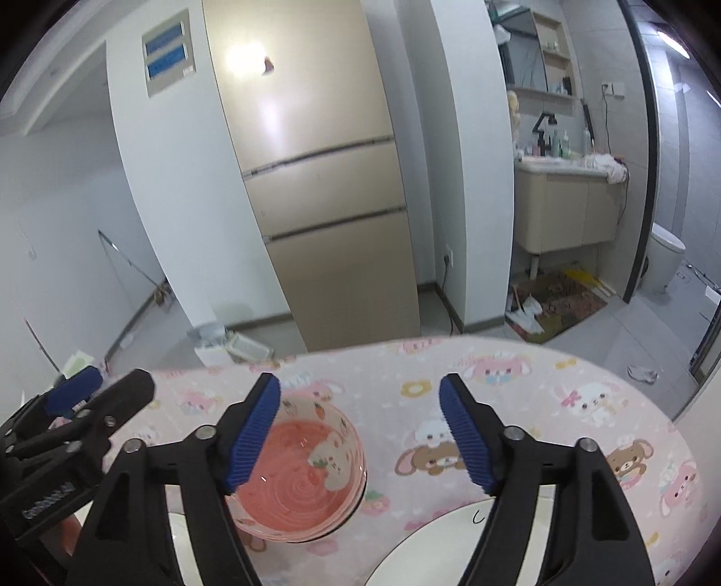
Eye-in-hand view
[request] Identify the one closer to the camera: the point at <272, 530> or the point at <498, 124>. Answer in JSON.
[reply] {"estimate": "point at <272, 530>"}
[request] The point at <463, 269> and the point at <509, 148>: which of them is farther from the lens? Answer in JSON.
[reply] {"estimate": "point at <463, 269>"}
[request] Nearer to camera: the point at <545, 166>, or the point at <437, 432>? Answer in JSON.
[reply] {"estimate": "point at <437, 432>"}
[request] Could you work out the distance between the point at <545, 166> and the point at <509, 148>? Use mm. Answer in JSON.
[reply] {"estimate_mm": 201}
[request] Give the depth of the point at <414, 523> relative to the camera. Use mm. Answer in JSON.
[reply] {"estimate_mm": 179}
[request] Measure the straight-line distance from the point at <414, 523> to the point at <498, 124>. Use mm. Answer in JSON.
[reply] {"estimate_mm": 1141}
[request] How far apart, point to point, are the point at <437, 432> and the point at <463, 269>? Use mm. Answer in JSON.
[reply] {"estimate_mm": 1033}
